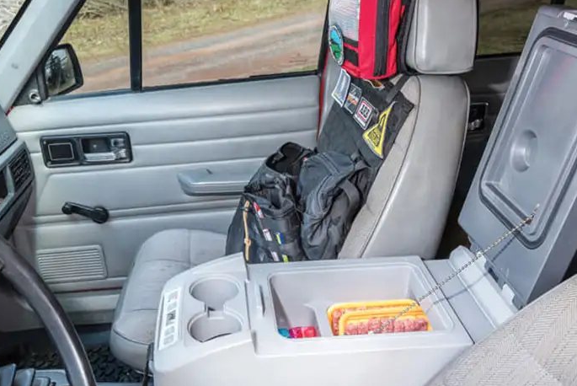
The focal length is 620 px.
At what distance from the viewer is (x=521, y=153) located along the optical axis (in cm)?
126

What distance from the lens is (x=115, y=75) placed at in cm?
217

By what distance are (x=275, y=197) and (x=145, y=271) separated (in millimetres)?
481

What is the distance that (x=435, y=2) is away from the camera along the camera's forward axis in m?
1.39

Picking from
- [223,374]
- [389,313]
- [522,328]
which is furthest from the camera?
[389,313]

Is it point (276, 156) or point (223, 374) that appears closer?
point (223, 374)

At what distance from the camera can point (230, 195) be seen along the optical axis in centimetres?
223

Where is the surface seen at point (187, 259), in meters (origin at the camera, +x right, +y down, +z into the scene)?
(-0.33, 0.22, 1.98)

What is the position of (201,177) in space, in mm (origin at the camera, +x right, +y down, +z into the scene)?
(-308, -54, 2175)

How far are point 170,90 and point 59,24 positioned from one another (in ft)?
1.38

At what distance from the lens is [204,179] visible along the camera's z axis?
7.11ft

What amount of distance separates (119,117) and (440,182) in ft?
3.78

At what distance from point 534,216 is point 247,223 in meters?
0.86

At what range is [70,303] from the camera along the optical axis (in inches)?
89.2

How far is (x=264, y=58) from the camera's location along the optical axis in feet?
7.87

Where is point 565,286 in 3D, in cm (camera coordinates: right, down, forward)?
(42, 14, 95)

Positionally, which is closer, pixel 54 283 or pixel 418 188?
pixel 418 188

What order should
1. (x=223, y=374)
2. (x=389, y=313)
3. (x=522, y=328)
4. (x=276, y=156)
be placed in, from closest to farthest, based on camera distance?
(x=522, y=328) < (x=223, y=374) < (x=389, y=313) < (x=276, y=156)

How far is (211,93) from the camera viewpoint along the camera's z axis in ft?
7.17

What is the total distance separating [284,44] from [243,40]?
0.56 ft

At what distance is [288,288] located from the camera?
1.44 meters

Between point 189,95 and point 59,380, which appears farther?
point 189,95

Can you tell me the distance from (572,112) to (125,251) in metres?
1.63
